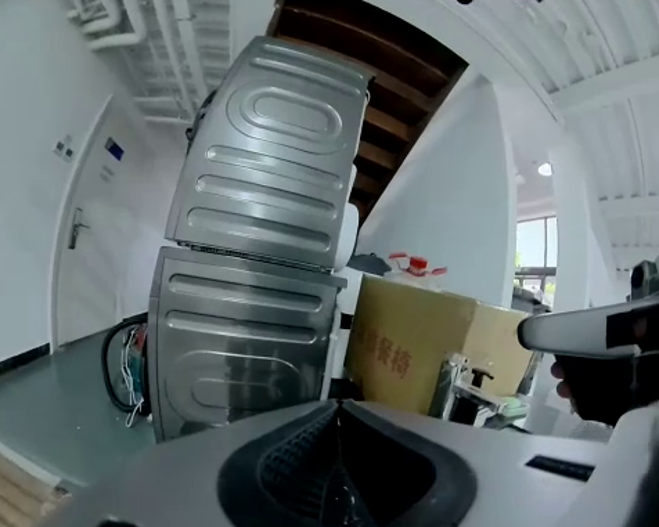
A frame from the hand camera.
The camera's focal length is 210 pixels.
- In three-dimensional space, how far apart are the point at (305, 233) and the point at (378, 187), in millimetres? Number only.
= 1569
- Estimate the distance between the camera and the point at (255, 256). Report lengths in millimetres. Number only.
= 540
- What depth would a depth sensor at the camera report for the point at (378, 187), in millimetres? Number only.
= 1913
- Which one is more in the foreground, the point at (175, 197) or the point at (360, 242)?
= point at (175, 197)
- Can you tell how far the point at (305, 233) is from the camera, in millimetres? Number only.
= 576
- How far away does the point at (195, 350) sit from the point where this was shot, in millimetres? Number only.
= 465
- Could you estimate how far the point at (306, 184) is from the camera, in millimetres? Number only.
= 586
